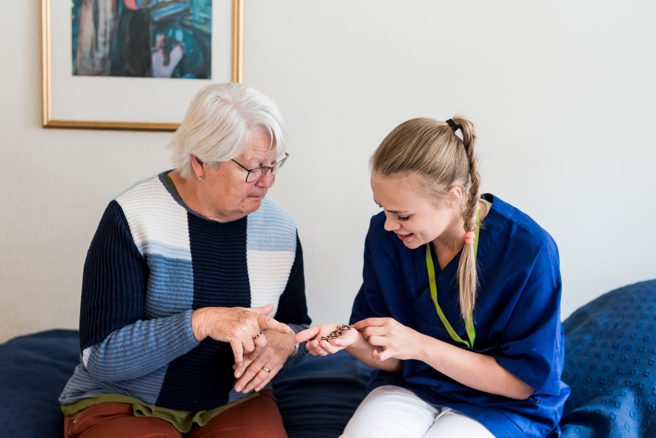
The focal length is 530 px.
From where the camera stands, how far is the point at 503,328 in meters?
1.24

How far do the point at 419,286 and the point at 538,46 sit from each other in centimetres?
111

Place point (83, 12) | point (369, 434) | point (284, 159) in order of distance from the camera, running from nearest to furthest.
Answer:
point (369, 434)
point (284, 159)
point (83, 12)

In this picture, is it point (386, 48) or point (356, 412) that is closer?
point (356, 412)

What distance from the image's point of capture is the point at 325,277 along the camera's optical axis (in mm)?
2060

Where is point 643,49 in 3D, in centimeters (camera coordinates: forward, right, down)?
(191, 114, -61)

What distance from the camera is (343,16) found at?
189 cm

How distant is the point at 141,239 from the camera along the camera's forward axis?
4.28ft

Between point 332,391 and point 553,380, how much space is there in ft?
2.34

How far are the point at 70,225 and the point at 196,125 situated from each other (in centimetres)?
97

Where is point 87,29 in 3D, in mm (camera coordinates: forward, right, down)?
(1862, -840, -660)

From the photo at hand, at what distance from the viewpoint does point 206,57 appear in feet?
6.18

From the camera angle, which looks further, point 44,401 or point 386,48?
point 386,48

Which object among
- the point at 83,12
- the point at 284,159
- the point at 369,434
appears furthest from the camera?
the point at 83,12

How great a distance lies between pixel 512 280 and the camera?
3.98ft

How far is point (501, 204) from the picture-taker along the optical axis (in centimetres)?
129

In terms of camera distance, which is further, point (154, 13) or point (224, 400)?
point (154, 13)

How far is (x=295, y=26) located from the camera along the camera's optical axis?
189cm

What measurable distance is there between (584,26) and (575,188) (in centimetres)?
58

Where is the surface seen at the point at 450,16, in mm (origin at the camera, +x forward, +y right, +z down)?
(1895, 436, -722)

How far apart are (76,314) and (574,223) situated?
1937 mm

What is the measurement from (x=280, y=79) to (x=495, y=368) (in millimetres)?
1233

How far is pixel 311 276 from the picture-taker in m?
2.06
